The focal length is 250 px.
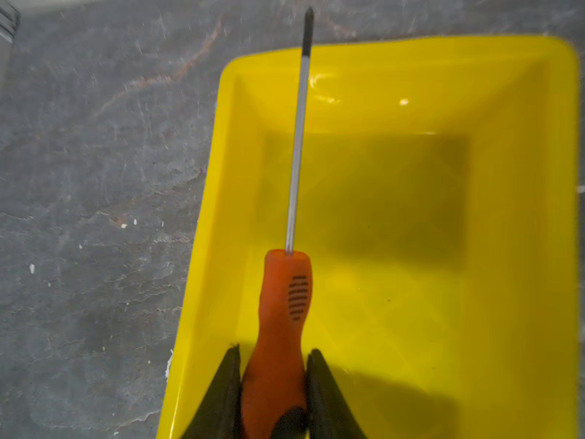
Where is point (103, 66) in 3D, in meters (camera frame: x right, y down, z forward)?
(-0.225, -0.171, 0.278)

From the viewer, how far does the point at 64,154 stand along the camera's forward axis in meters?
0.271

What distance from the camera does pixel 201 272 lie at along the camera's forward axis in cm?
13.6

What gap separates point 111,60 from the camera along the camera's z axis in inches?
10.87

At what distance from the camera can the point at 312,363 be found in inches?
3.21

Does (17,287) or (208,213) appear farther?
(17,287)

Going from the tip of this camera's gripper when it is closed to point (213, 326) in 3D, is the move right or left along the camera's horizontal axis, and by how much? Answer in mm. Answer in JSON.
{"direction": "left", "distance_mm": 44}

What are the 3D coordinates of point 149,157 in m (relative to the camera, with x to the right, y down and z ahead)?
(-0.149, -0.060, 0.247)

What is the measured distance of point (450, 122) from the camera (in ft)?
0.579

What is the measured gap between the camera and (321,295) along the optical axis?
193mm

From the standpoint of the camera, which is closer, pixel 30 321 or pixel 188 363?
pixel 188 363

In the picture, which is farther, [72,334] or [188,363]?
[72,334]

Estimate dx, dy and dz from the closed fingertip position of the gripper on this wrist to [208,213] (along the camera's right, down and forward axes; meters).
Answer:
(-0.042, -0.054, 0.047)

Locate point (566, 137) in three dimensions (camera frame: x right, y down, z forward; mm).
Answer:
(122, -35, 118)

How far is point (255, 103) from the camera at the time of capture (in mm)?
179

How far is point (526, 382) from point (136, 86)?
38.1cm

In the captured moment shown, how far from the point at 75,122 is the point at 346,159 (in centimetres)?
31.6

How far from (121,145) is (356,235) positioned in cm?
25.8

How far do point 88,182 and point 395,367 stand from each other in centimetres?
33.8

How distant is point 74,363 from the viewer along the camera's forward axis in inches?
9.08

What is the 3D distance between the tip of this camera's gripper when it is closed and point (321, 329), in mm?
104

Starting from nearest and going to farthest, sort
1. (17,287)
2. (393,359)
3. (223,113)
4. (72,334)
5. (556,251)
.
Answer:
(556,251) < (223,113) < (393,359) < (72,334) < (17,287)

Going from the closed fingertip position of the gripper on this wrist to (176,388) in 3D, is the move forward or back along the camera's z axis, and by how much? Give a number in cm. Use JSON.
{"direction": "forward", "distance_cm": 3.6}

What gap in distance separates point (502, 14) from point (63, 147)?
1.465 feet

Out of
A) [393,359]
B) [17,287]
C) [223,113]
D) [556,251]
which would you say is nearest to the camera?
[556,251]

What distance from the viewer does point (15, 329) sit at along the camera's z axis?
25.1 cm

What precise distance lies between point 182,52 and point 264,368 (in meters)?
0.299
